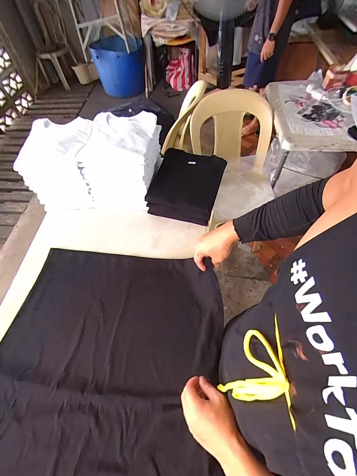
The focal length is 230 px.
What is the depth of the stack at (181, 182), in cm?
80.5
